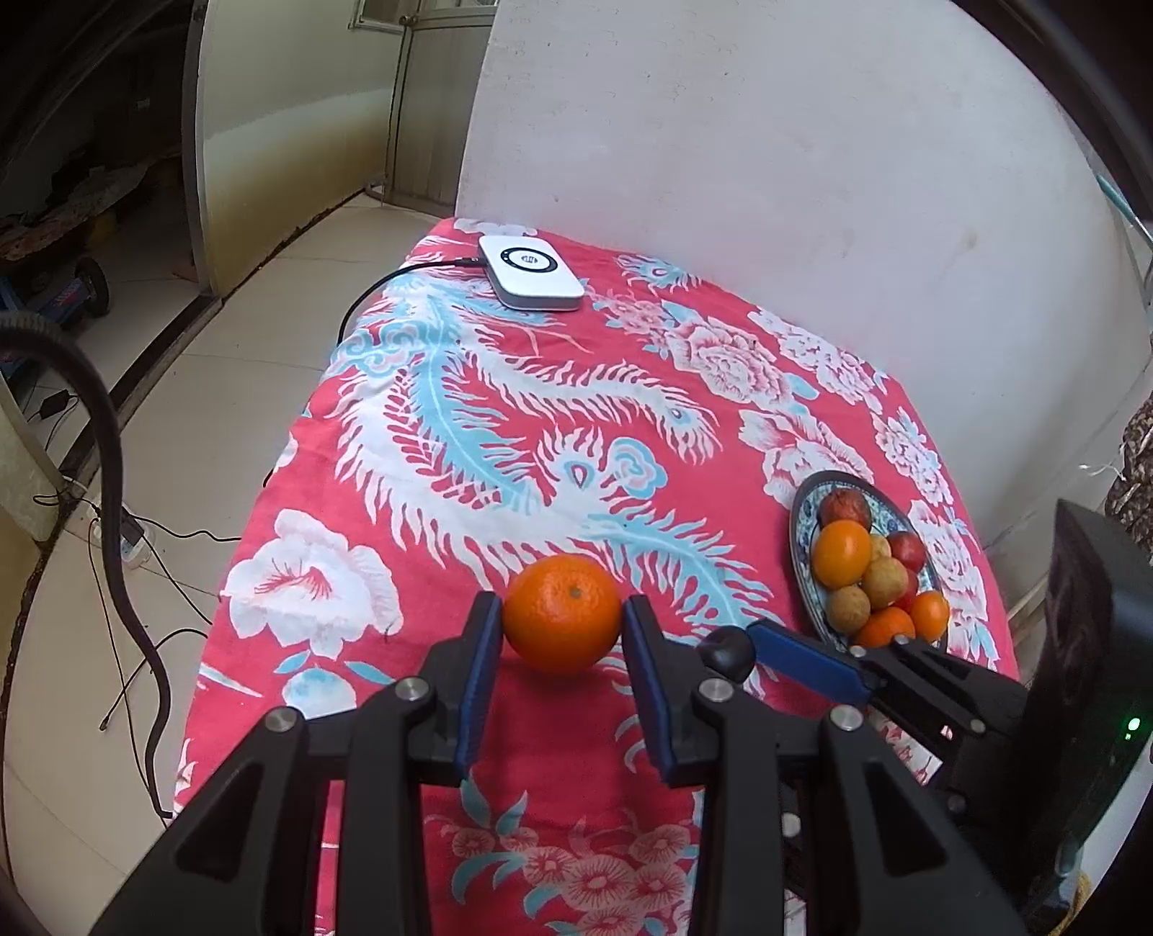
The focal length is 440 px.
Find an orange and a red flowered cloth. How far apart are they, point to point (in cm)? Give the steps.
Orange: pixel (562, 605), depth: about 11.2 cm
Red flowered cloth: pixel (646, 430), depth: about 23.3 cm
Difference in the image plane: about 7.8 cm
Depth difference = 23.3 - 11.2 = 12.1 cm
Total distance = sqrt(difference in the image plane^2 + depth difference^2) = sqrt(7.8^2 + 12.1^2) = 14.4 cm
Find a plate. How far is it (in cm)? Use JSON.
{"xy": [806, 502], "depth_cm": 22.2}
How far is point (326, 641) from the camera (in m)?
0.133
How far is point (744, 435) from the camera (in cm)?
25.7
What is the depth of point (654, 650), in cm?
9.2
